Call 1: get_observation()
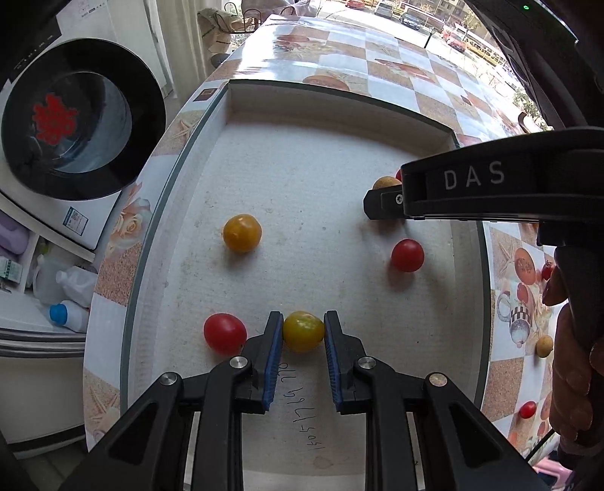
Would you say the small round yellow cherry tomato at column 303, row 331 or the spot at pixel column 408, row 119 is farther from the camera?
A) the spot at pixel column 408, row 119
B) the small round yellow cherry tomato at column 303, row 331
A) the spot at pixel column 408, row 119
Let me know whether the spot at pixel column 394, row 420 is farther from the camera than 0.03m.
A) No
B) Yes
B) Yes
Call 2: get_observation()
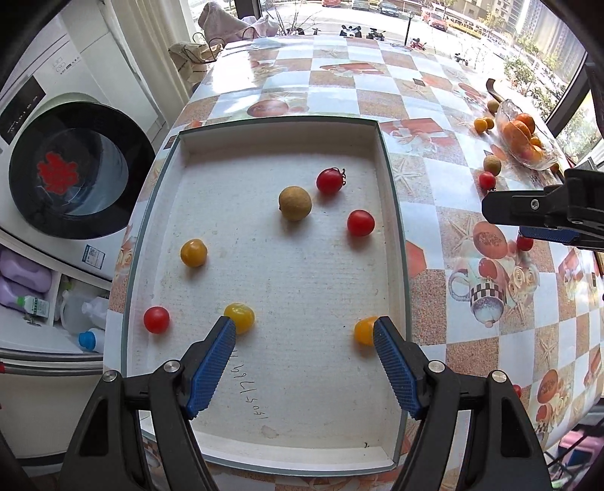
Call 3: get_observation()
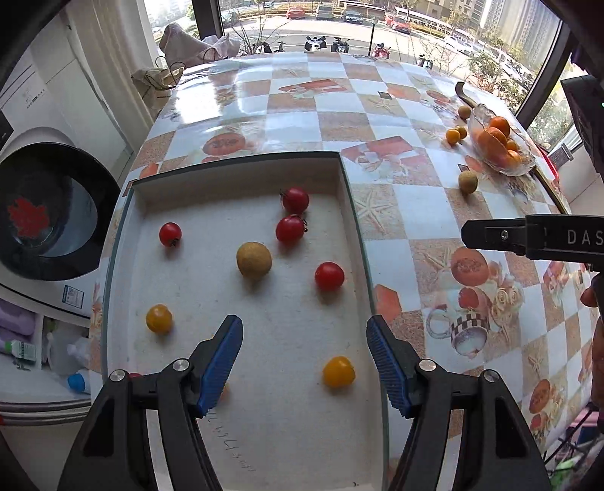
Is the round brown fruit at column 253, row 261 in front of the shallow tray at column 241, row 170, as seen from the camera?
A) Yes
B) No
A) Yes
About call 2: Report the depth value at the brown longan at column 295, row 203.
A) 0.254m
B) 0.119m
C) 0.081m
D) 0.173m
D) 0.173m
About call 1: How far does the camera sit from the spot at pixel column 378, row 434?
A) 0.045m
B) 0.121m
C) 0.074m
A) 0.045m
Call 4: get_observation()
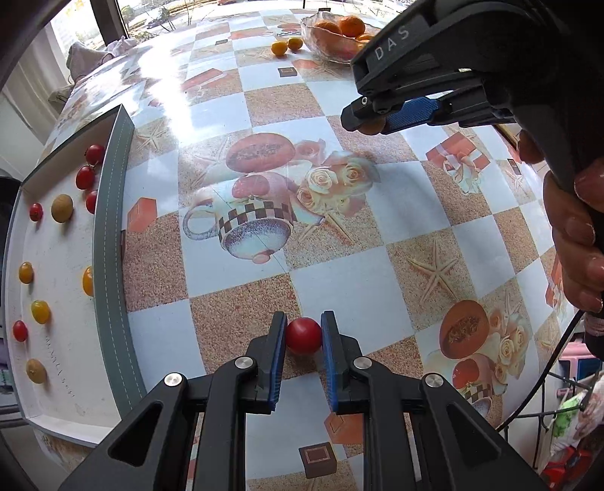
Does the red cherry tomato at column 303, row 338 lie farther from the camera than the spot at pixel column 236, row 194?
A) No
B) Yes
A) No
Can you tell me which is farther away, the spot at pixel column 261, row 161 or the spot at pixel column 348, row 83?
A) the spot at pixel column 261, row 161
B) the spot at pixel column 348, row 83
B) the spot at pixel column 348, row 83
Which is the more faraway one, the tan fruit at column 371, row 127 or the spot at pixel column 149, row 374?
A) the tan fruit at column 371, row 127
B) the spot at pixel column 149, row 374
A) the tan fruit at column 371, row 127
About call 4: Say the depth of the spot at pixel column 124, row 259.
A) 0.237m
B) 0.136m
B) 0.136m
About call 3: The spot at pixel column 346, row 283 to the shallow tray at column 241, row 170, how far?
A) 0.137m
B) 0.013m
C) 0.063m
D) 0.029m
A) 0.137m
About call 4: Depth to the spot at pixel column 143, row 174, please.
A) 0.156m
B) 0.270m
A) 0.156m
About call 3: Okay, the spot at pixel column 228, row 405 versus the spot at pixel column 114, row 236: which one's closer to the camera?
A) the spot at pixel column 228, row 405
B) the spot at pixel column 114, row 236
A) the spot at pixel column 228, row 405
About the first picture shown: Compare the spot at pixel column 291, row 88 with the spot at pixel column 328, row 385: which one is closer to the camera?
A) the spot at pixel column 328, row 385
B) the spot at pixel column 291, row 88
A) the spot at pixel column 328, row 385
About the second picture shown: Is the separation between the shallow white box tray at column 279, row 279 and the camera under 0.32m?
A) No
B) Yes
B) Yes
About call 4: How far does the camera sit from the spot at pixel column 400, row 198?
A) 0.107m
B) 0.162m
B) 0.162m
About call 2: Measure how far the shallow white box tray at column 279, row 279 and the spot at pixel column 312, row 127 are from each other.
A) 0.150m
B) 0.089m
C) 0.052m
A) 0.150m
